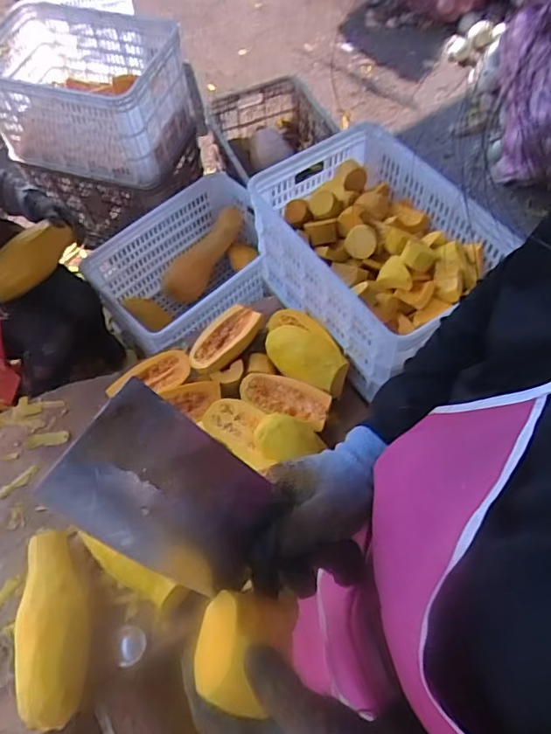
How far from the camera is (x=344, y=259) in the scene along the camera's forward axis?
121.6 cm

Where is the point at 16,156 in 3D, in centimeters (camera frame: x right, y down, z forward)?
(-82.0, -66.5, 167.2)

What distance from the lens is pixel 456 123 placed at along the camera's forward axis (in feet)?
7.688

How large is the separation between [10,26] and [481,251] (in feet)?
4.902

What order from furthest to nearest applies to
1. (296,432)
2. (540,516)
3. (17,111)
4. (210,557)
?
(17,111)
(296,432)
(210,557)
(540,516)

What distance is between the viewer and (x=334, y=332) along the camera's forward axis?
1.211 metres

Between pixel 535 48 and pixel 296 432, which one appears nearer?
pixel 296 432

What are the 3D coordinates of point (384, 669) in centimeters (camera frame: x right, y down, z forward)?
(9.0, 25.1, 43.8)

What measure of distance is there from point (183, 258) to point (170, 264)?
0.162 feet

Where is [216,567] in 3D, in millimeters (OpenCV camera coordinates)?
(-44, 148, 391)

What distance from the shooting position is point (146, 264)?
5.467 feet

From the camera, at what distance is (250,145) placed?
2.063m

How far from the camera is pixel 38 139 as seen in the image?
1564 millimetres

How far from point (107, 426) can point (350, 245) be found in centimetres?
99.3

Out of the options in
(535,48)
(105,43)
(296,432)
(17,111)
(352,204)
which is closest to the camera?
(296,432)

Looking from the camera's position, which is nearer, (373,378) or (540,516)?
(540,516)

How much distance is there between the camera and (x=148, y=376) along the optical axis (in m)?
1.212

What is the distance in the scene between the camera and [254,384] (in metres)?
1.179

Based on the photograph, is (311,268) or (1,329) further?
(1,329)

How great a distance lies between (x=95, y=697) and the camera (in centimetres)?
96.9

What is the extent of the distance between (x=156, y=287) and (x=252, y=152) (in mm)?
707

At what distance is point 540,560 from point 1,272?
1.284 m

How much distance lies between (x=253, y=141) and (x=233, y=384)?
1.248m
